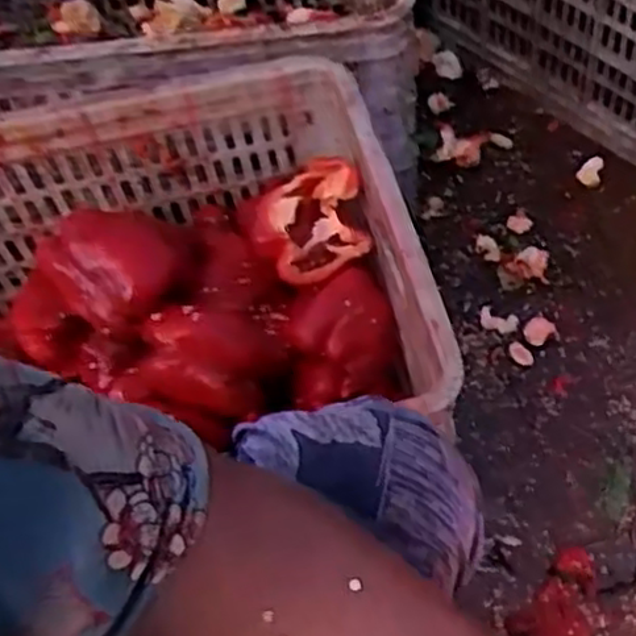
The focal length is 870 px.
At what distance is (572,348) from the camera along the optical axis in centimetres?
89.7

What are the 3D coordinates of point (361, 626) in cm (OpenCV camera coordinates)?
(1.5, 11.0, 30.0)

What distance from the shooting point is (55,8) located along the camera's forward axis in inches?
44.00

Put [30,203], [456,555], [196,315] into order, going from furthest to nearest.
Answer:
[30,203] → [196,315] → [456,555]

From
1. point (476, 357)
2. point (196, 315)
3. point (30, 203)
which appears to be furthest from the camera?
point (476, 357)

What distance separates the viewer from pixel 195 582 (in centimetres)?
30.8

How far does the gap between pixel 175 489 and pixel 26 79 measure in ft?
1.95

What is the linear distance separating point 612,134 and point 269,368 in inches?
22.51

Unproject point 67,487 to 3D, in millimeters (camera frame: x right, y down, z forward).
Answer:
(-74, 53, 277)

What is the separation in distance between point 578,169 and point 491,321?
24.1cm

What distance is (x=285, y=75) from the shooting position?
0.75m

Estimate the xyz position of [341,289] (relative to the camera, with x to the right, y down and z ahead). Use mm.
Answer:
(23, -23, 748)

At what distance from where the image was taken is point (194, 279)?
71.7 cm

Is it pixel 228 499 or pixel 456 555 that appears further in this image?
pixel 456 555

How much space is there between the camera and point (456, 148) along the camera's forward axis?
40.70 inches

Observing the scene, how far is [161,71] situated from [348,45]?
0.16 m

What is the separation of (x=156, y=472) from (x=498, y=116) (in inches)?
35.42

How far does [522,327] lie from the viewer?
0.91m

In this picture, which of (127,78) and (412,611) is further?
(127,78)

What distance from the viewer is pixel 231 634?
30.8cm

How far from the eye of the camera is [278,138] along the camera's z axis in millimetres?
802

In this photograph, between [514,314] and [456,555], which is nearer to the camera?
[456,555]

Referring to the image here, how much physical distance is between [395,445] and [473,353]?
1.804ft
